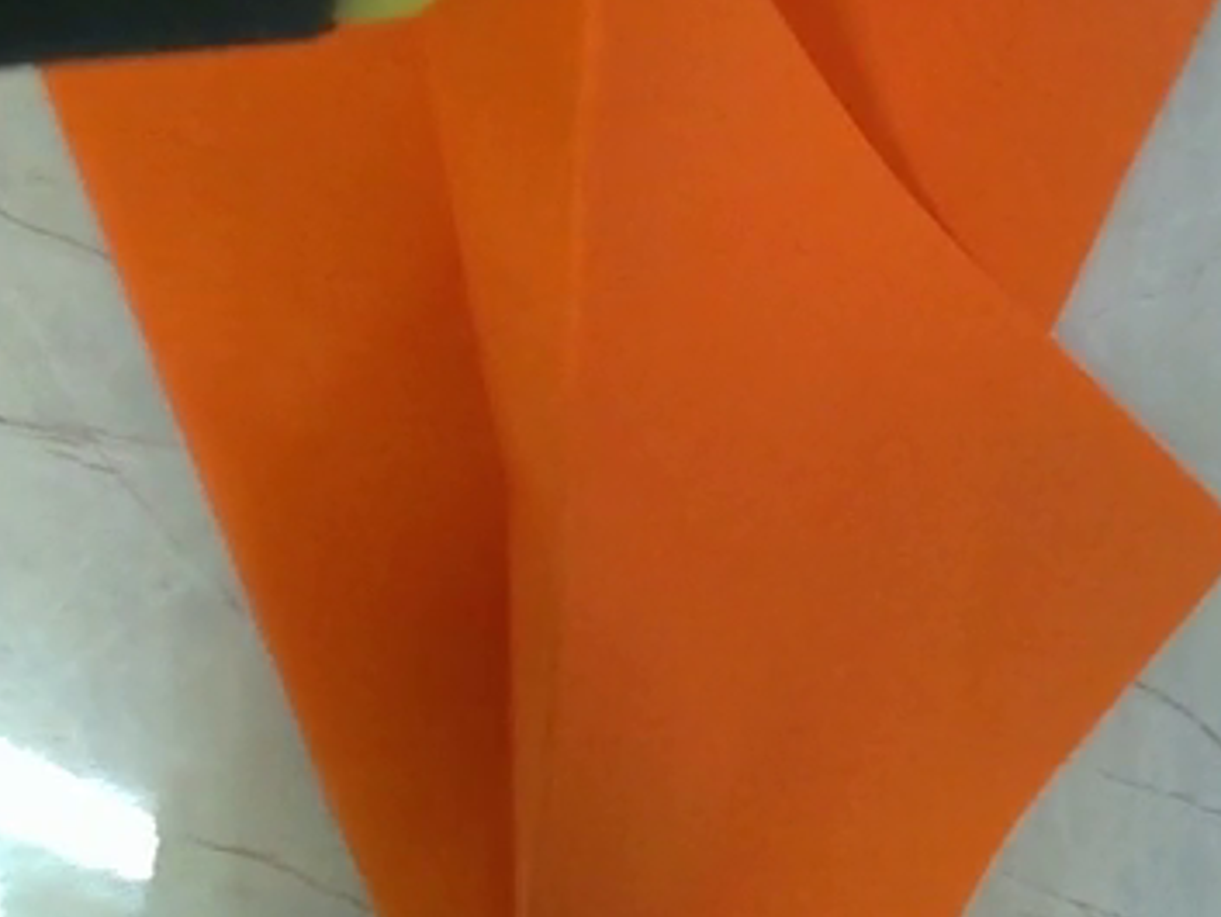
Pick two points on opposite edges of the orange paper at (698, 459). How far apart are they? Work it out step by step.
Actual span ≈ 6.8 cm
Opposite edges: (269, 635), (1044, 318)
Span in the image = sqrt((1044 - 269)^2 + (635 - 318)^2) = 837 px
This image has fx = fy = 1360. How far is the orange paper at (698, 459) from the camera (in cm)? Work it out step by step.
Depth = focal length * actual span / span in the image = 1360 * 6.8 / 837 = 11.0 cm
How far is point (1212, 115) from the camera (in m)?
0.107
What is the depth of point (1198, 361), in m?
0.109
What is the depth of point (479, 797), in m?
0.115
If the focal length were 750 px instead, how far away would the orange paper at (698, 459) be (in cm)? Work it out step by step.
Depth = focal length * actual span / span in the image = 750 * 6.8 / 837 = 6.1 cm
